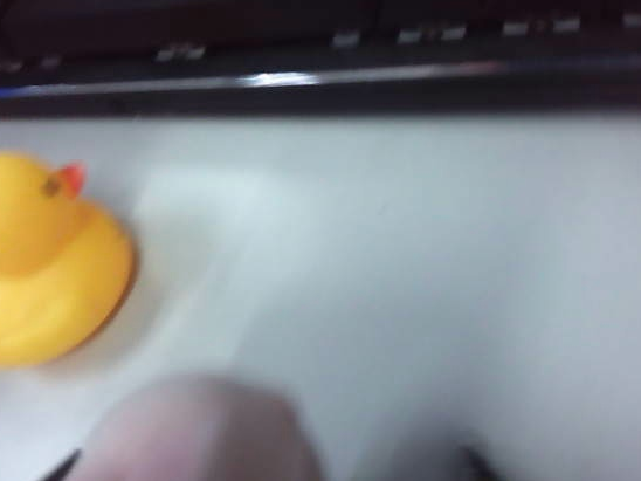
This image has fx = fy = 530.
the spot at (507, 170) z distance from camera (mm): 127
viewer distance to the duck at pixel (27, 266) (mm): 127
the spot at (15, 174) depth from viewpoint (mm): 120
the spot at (235, 273) depth (mm): 136
camera range to the spot at (315, 375) (mm): 118
Distance (the spot at (384, 354), the spot at (15, 174)) (mm): 91
